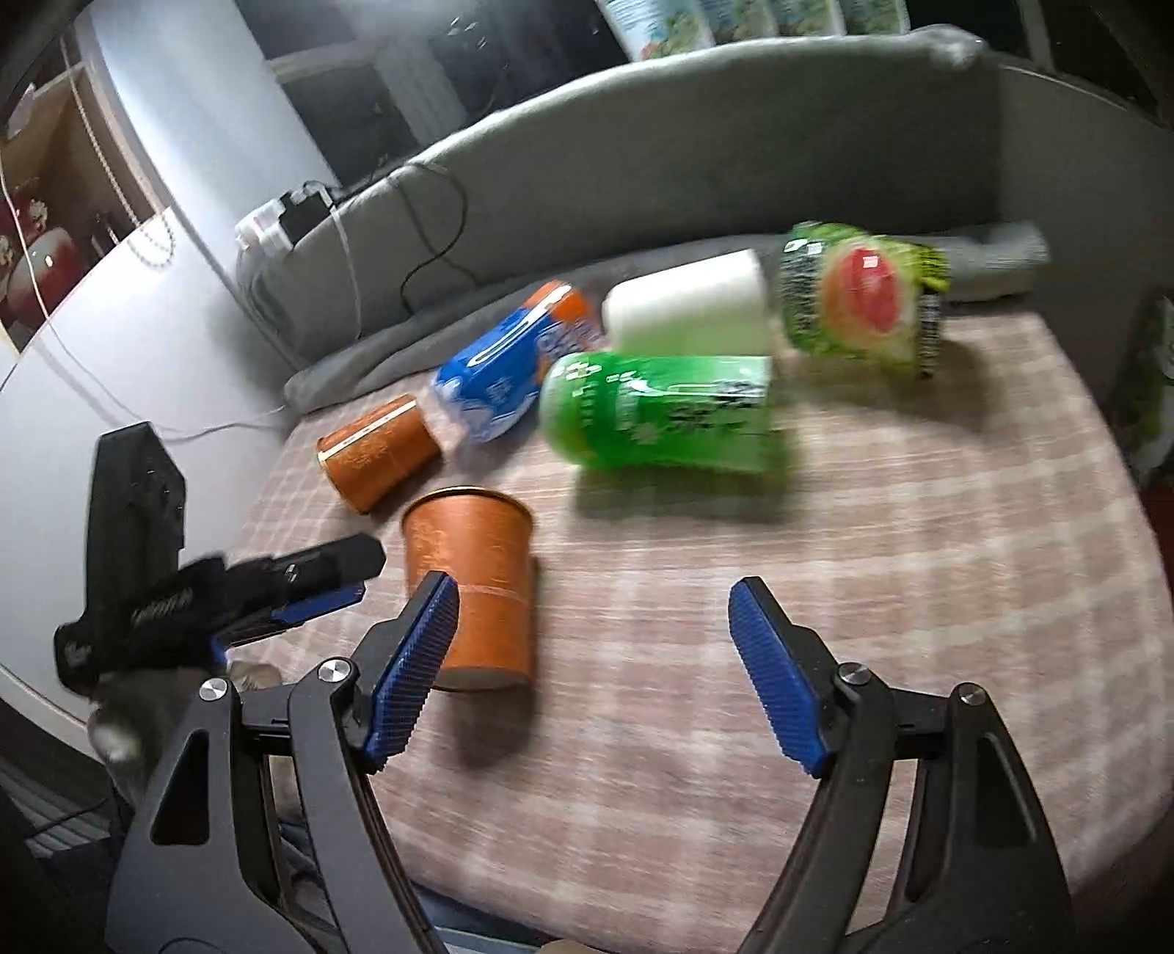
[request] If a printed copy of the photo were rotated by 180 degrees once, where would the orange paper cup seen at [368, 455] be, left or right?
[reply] Right.
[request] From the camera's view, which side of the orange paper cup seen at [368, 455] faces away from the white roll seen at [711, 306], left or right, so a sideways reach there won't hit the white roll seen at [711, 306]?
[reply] Left.
